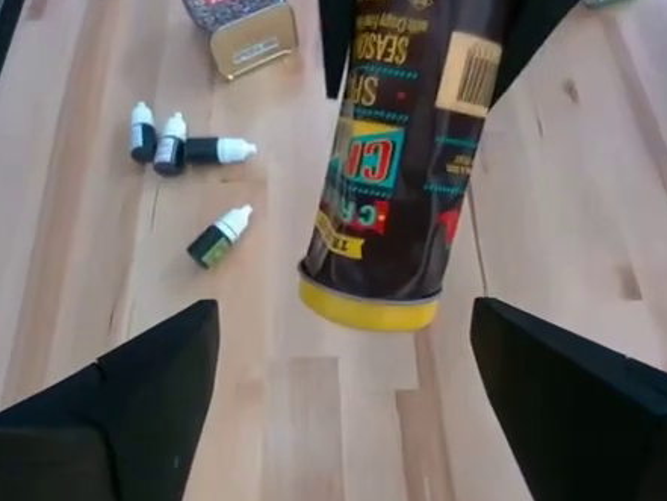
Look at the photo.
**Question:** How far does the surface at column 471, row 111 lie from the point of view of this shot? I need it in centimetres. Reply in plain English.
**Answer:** The z-distance from the camera to the surface at column 471, row 111 is 14 centimetres.

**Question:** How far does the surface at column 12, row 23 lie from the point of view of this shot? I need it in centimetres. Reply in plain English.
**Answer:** The z-distance from the camera to the surface at column 12, row 23 is 42 centimetres.

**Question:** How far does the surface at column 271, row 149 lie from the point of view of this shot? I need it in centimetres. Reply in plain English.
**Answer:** The z-distance from the camera to the surface at column 271, row 149 is 35 centimetres.

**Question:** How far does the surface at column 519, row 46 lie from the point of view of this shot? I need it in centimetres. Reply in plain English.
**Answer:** The z-distance from the camera to the surface at column 519, row 46 is 15 centimetres.

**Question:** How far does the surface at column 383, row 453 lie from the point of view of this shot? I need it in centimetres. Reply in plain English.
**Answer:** The z-distance from the camera to the surface at column 383, row 453 is 26 centimetres.

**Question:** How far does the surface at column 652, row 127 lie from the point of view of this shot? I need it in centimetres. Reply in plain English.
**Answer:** The z-distance from the camera to the surface at column 652, row 127 is 33 centimetres.

